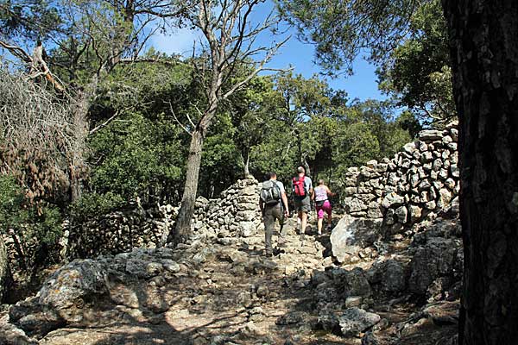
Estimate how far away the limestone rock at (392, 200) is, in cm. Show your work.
Edges: (381, 202), (404, 197)
Actual size ≈ 38.5 cm
Size in the image = √((404 - 381)² + (202 - 197)²) = 24 px
Focal length ≈ 410 px
Depth = focal length · actual size / size in the image = 410 · 38.5 / 24 = 657.7 cm
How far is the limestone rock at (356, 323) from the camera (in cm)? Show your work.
Edges: (341, 334), (379, 315)
Actual size ≈ 38.6 cm
Size in the image = √((379 - 341)² + (334 - 315)²) = 42 px
Depth = focal length · actual size / size in the image = 410 · 38.6 / 42 = 376.8 cm
